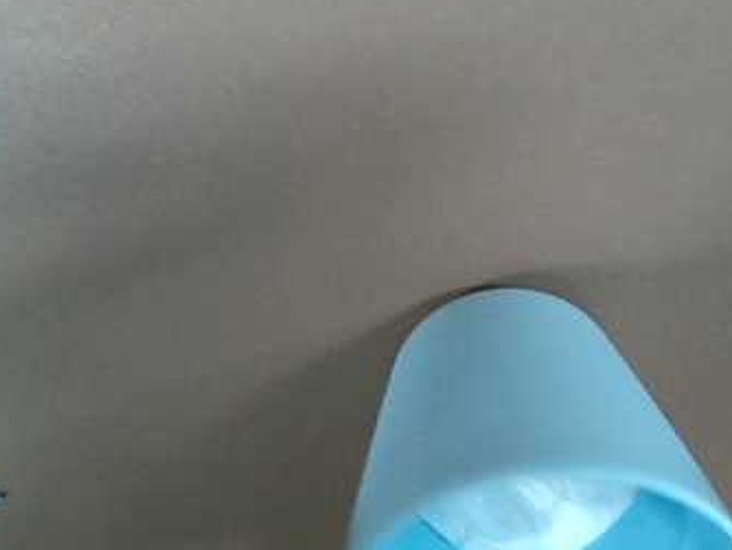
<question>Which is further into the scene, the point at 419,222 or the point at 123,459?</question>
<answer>Seen from the camera, of the point at 419,222 and the point at 123,459 the further one is the point at 123,459.</answer>
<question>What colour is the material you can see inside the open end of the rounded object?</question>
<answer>White</answer>
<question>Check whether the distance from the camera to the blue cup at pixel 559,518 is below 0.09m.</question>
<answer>no</answer>
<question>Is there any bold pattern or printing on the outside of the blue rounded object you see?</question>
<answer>No, its outside is plain pale blue with no bold pattern or printing.</answer>
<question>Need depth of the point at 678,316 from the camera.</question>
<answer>The point at 678,316 appears at a camera distance of 0.203m.</answer>
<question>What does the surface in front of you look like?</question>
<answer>A plain greyish-brown surface</answer>
